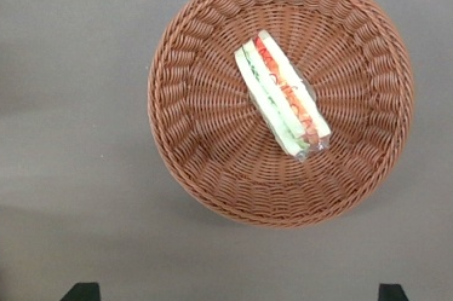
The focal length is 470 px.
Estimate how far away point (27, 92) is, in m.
0.562
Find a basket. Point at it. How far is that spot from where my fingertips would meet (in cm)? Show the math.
Where the fingertips would meet: at (243, 290), depth ≈ 16.3 cm
Basket: at (191, 135), depth ≈ 56.3 cm
Forward = object depth - fingertip depth = 56.3 - 16.3 = 40.0 cm
Right of the fingertips ≈ -9.1 cm
Down from the fingertips ≈ -5.8 cm
Distance = √(forward² + right² + down²) = √(40.0² + (-9.1)² + (-5.8)²) = 41.4 cm
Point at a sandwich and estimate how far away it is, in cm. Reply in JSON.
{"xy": [284, 94], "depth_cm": 47.2}
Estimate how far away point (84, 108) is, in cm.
56.8
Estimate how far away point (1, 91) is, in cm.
56.1
